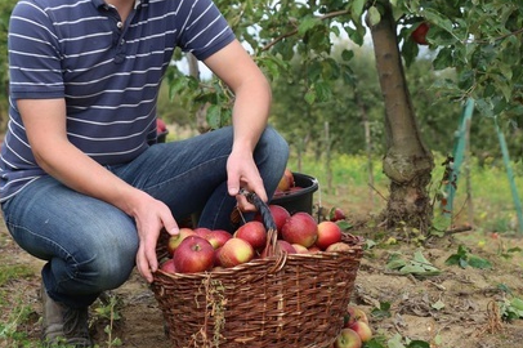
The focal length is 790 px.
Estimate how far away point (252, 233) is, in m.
2.209
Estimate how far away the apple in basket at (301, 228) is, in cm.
233.8
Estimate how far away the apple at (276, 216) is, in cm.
238.9
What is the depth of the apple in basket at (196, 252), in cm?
214.8
